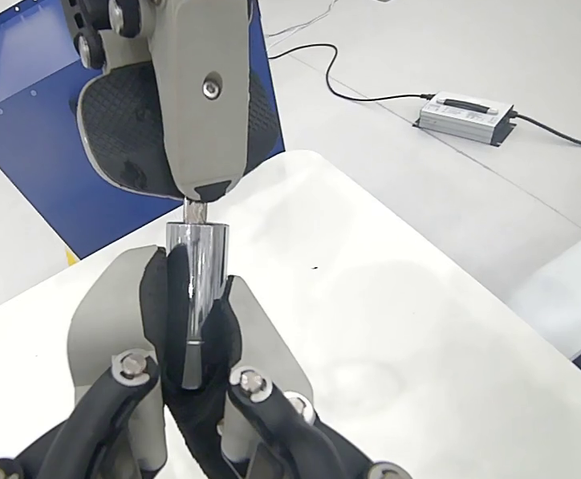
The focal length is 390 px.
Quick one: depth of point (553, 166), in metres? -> Somewhere near 1.354 m.
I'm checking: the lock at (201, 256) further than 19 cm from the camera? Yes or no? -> No.
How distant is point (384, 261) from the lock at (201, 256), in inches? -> Around 14.3 in.
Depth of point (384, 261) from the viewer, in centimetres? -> Close to 44.7 cm.
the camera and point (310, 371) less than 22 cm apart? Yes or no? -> No.
